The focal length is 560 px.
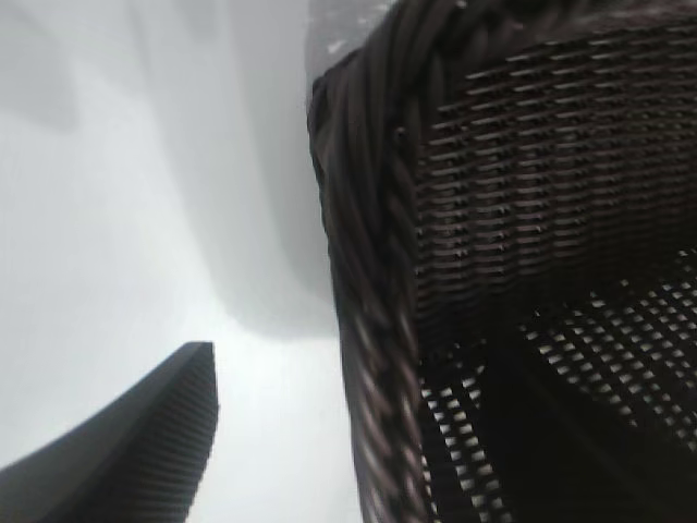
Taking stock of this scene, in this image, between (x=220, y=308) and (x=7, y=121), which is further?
(x=220, y=308)

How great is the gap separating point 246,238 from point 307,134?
0.149 ft

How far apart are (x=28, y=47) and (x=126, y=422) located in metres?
0.13

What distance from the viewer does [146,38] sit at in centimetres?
18.0

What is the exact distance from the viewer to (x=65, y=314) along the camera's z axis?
0.19 m

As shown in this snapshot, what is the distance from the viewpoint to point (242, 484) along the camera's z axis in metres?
0.25

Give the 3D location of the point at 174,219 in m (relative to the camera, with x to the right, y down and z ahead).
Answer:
(-0.064, -0.010, 0.200)

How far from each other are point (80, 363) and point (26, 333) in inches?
0.82

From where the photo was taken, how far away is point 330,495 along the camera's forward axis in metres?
0.27

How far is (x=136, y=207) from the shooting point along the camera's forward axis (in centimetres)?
19.4

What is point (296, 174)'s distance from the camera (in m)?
0.21

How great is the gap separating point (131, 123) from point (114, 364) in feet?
0.29

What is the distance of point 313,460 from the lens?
26.2 centimetres

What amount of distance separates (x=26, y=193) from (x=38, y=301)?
0.04 metres

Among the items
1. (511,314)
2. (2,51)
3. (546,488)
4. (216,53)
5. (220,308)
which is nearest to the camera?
(546,488)

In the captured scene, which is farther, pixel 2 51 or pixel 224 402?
pixel 224 402

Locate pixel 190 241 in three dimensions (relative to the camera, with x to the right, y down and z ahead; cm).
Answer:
(-6.0, -0.2, 20.5)

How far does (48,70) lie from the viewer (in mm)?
171

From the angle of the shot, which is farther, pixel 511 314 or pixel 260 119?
pixel 511 314

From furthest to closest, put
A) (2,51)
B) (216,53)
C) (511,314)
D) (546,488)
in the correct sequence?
(511,314) > (216,53) > (2,51) > (546,488)

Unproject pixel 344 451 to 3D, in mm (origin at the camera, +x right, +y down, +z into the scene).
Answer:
(-5, 97, 269)

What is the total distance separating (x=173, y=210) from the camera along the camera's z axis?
0.654 ft

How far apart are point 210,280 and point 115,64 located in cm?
8.1
